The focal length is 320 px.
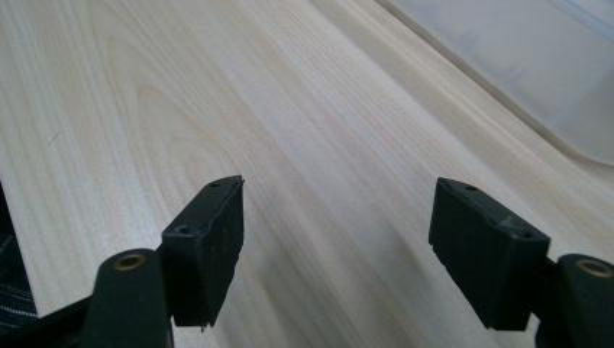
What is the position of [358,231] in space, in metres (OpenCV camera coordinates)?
(0.021, 0.022, 0.125)

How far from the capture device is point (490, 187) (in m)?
0.131

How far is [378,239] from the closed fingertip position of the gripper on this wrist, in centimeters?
2.8

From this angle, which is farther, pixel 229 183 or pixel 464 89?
pixel 464 89

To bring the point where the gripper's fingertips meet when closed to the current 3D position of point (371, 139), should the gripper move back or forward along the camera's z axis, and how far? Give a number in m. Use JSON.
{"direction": "forward", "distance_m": 0.029}

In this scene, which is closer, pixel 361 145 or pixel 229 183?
pixel 229 183

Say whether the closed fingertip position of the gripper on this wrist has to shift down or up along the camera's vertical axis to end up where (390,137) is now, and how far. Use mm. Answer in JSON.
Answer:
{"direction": "up", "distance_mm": 25}

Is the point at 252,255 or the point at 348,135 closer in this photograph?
the point at 252,255

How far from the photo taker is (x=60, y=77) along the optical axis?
0.161m

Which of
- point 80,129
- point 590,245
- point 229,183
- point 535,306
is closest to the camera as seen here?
point 535,306

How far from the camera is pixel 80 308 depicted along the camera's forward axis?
5.9cm

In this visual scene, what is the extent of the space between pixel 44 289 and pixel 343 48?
0.168 m

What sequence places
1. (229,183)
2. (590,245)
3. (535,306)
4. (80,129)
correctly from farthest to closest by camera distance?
(80,129)
(590,245)
(229,183)
(535,306)

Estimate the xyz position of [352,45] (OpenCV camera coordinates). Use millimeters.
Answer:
(25, -68, 165)

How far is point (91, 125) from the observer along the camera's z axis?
0.149 metres

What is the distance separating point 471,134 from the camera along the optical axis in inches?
5.57

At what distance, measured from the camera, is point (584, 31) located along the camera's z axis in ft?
0.336

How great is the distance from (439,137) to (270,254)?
0.090 metres

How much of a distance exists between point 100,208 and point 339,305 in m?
0.105

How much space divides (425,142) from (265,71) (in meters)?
0.085

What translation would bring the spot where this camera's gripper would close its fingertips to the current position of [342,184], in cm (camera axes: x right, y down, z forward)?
(0.6, -0.4, 2.1)

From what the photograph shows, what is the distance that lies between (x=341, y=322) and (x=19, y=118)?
17.6 cm

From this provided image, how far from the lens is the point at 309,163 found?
0.137 m

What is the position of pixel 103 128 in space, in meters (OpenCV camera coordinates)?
(-0.096, -0.022, 0.148)

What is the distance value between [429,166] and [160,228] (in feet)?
0.379

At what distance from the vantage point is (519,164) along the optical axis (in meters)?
0.135

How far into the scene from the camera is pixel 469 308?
11.2 centimetres
